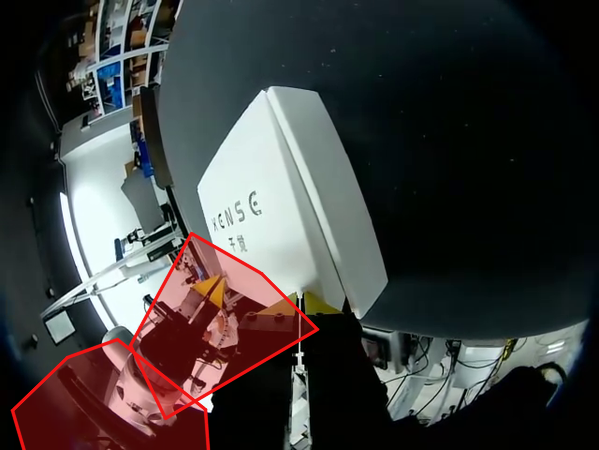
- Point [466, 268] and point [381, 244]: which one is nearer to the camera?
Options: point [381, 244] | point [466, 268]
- point [466, 268]
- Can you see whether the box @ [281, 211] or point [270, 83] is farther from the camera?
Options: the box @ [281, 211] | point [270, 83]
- point [270, 83]
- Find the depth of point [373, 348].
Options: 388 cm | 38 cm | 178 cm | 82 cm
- 82 cm
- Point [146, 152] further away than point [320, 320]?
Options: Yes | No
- Yes
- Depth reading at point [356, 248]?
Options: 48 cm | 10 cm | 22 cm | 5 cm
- 10 cm
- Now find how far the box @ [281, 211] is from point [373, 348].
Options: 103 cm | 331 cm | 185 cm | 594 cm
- 103 cm
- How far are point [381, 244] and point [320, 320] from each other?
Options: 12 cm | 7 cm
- 7 cm
